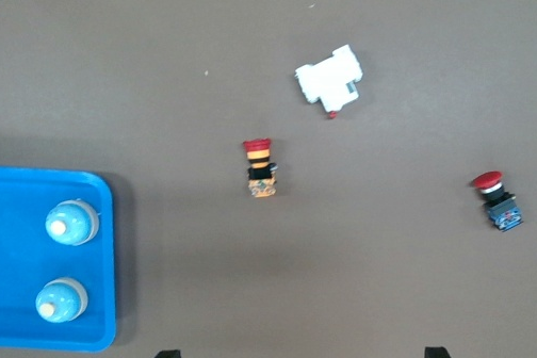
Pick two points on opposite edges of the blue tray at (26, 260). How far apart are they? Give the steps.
Real span ≈ 26.3 cm
Edge pixels: (51, 169), (51, 348)
Span in the image = 348 − 169 = 179 px
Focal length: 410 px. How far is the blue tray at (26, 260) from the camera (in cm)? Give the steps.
Distance = focal length × real span ÷ span in the image = 410 × 26.3 ÷ 179 = 60.2 cm
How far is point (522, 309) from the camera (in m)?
0.602
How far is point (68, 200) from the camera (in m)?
0.581
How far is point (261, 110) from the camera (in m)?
0.565
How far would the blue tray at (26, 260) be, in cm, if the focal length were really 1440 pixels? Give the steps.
Distance = focal length × real span ÷ span in the image = 1440 × 26.3 ÷ 179 = 211.6 cm
